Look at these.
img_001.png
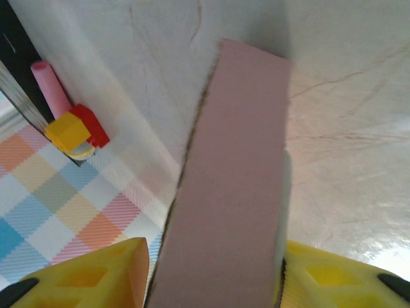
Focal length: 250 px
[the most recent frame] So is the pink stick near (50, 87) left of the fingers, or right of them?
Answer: Left
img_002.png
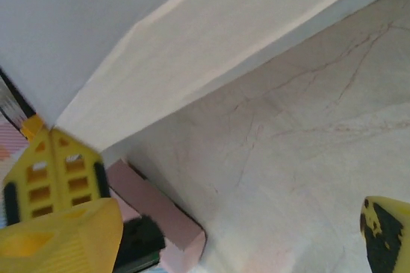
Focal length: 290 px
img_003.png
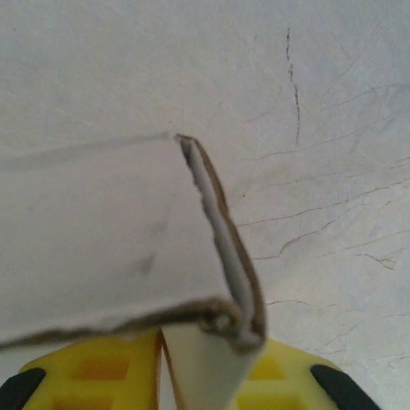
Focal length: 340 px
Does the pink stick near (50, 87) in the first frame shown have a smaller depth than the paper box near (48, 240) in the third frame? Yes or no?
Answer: No
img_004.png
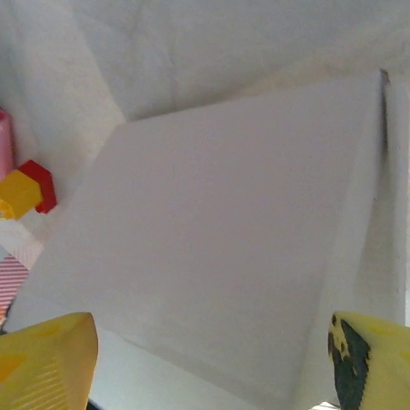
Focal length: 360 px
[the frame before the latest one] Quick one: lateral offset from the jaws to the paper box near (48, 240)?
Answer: 41 mm left
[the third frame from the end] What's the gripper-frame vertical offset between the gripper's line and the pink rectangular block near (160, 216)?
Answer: 184 mm down
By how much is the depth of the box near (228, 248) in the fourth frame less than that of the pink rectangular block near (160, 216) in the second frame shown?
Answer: 188 mm
